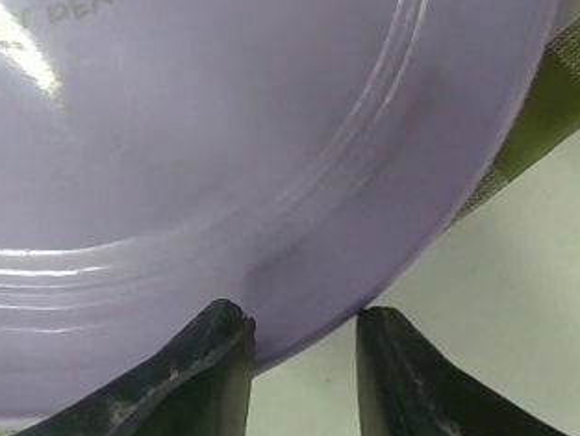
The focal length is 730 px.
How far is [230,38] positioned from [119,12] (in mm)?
22

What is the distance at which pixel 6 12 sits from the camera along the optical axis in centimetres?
13.9

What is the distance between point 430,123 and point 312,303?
44 mm

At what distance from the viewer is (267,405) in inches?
7.66

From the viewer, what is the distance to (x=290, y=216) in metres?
0.16

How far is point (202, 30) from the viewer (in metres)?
0.14

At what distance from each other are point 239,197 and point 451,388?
74 millimetres

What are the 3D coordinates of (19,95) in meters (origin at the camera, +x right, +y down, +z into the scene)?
(-0.053, -0.024, 0.146)

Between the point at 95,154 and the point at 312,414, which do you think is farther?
the point at 312,414

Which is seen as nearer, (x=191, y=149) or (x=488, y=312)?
(x=191, y=149)

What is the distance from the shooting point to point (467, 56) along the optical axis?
13.7 cm

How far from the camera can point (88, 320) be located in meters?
0.16

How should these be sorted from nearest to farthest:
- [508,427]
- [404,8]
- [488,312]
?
[508,427] → [404,8] → [488,312]

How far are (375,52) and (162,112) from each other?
0.04m

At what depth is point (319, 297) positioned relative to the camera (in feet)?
0.49

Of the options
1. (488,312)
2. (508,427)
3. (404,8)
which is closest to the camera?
(508,427)

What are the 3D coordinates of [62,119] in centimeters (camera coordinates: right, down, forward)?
(-4.6, -2.0, 14.8)

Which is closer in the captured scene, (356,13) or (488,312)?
(356,13)

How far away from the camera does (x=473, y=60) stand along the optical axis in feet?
0.45

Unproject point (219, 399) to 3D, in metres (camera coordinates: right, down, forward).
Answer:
(-0.010, 0.026, 0.104)

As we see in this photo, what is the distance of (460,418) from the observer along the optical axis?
8.4 cm

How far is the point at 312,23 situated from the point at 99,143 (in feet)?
0.16
